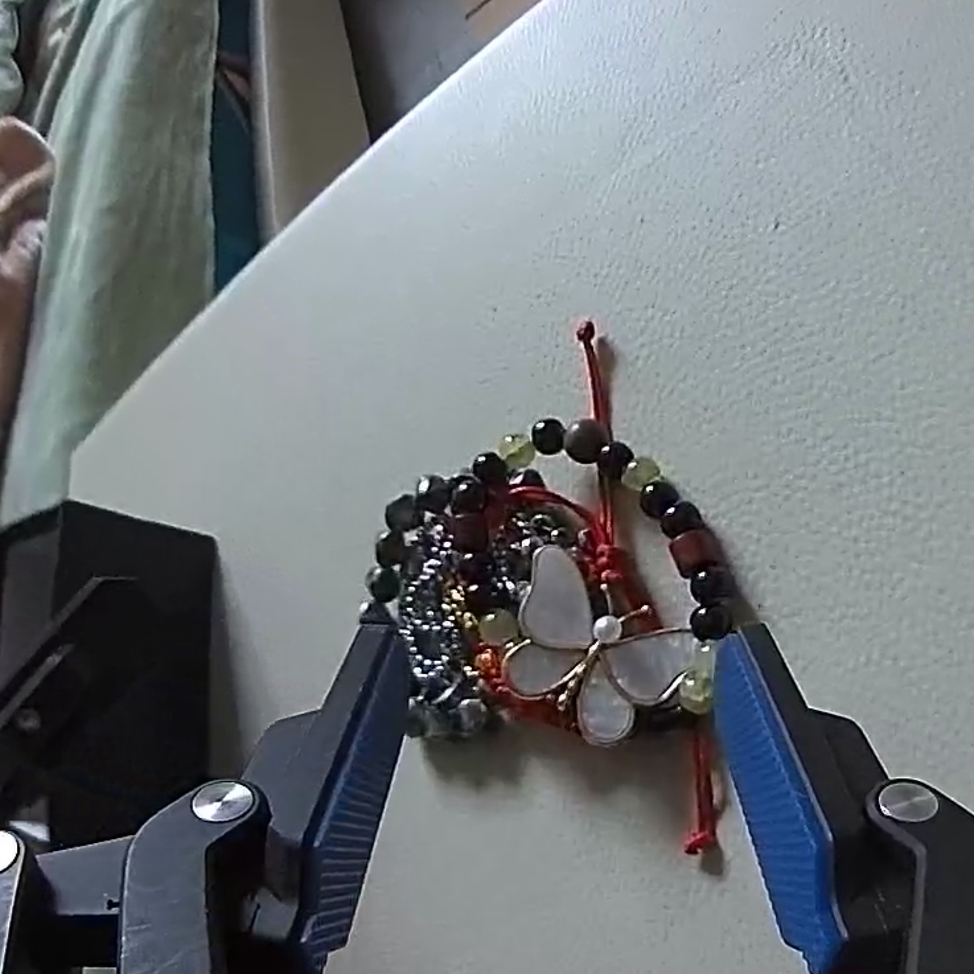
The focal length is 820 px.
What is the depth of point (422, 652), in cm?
18.3
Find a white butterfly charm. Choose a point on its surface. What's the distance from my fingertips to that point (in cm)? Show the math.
Where the fingertips would meet: pixel (558, 664), depth ≈ 12.9 cm
White butterfly charm: pixel (616, 666), depth ≈ 14.6 cm
Ahead = object depth - fingertip depth = 14.6 - 12.9 = 1.7 cm
Right of the fingertips ≈ 1.1 cm
Down from the fingertips ≈ 0.5 cm
Total distance = √(ahead² + right² + down²) = √(1.7² + 1.1² + 0.5²) = 2.1 cm
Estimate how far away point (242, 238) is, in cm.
60.0
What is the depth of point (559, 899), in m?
0.152
